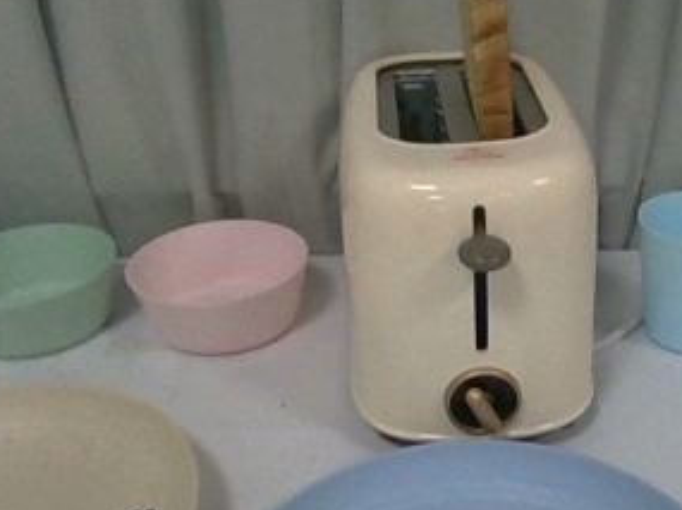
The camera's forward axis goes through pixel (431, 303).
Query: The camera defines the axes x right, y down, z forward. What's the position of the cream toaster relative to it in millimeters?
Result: [18, -34, 447]
